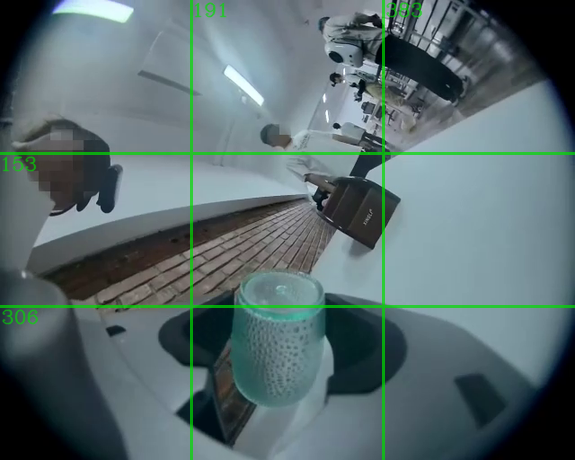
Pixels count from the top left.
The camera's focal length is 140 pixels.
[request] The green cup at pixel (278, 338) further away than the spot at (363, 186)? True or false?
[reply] False.
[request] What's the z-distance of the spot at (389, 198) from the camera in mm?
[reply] Around 189 mm.
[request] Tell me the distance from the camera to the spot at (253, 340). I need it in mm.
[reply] Around 67 mm.
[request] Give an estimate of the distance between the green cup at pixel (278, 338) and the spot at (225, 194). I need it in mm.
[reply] Around 1000 mm.
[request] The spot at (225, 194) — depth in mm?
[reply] Around 925 mm.
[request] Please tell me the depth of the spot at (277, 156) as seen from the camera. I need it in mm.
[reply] Around 3137 mm.
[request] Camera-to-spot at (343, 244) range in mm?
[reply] Around 404 mm.
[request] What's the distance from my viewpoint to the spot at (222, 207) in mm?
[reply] Around 826 mm.
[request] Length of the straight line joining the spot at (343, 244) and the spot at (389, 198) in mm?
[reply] Around 238 mm.
